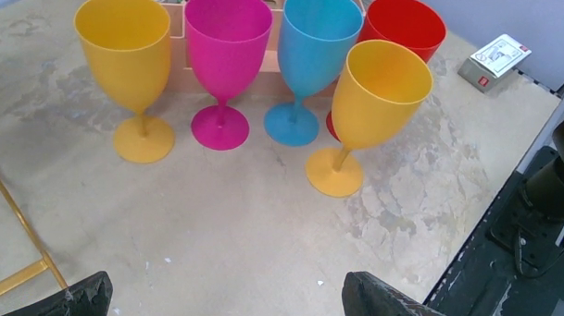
To line the yellow goblet at (384, 83) up vertically with the pink goblet at (226, 15) in the picture, must the yellow goblet at (384, 83) slide to the right? no
Is the yellow goblet at (384, 83)'s pixel column index in the image higher than the pink goblet at (226, 15)'s? yes
